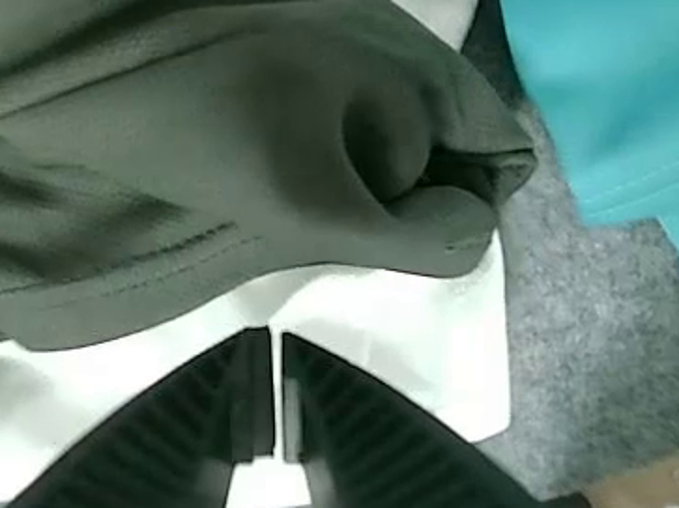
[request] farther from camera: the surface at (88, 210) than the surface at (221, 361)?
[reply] yes
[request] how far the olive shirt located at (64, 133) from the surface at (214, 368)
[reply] roughly 2.3 inches
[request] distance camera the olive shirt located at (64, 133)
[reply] roughly 6.0 inches
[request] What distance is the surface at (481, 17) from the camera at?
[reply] roughly 7.5 inches
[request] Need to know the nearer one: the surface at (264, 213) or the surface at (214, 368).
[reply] the surface at (214, 368)
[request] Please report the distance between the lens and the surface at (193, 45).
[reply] roughly 5.7 inches
